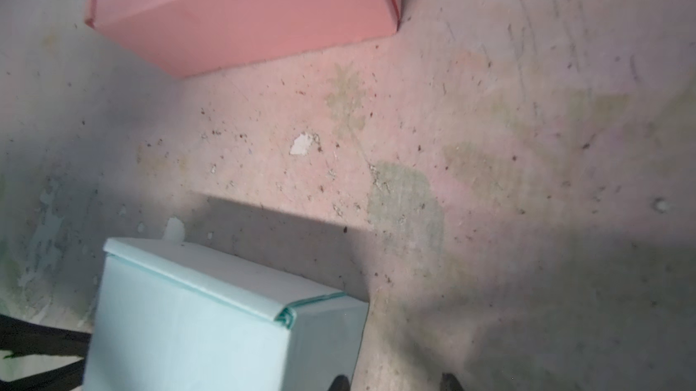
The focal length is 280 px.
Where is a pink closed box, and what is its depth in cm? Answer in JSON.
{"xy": [244, 7], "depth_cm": 12.0}
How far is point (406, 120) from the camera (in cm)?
12.4
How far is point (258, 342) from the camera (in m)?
0.09
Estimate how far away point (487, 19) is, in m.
0.12
